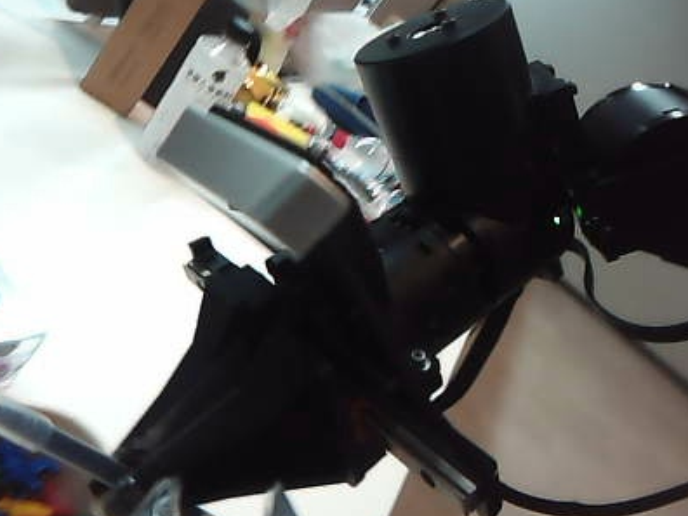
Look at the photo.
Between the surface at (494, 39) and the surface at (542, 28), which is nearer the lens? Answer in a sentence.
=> Weighing the surface at (542, 28) against the surface at (494, 39) for camera distance, the nearer is the surface at (494, 39).
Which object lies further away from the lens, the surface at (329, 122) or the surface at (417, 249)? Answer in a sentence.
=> Between the surface at (329, 122) and the surface at (417, 249), the object deeper in the scene is the surface at (329, 122).
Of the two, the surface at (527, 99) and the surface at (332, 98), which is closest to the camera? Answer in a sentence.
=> Of the two, the surface at (527, 99) and the surface at (332, 98), the one nearest the camera is the surface at (527, 99).
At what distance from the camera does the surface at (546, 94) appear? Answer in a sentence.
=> The distance between the lens and the surface at (546, 94) is 29.8 cm.
